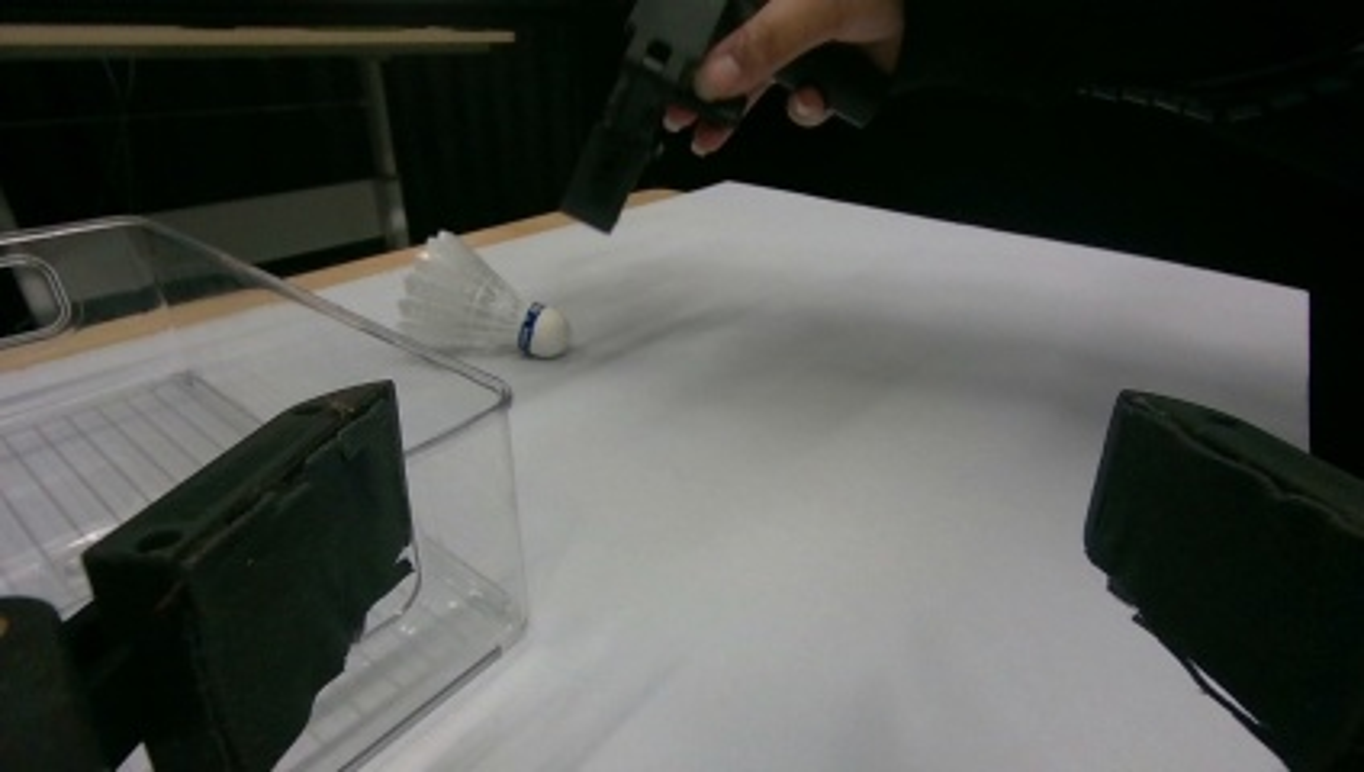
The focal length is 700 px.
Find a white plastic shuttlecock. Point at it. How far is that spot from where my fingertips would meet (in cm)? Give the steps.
Where the fingertips would meet: pixel (745, 426), depth ≈ 11.2 cm
White plastic shuttlecock: pixel (468, 313), depth ≈ 35.0 cm
Forward = object depth - fingertip depth = 35.0 - 11.2 = 23.8 cm
Right of the fingertips ≈ -11.7 cm
Down from the fingertips ≈ -4.2 cm
Straight-line distance = √(forward² + right² + down²) = √(23.8² + (-11.7)² + (-4.2)²) = 26.9 cm
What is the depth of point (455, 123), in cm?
217.2
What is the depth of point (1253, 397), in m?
0.35
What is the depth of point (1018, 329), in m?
0.41
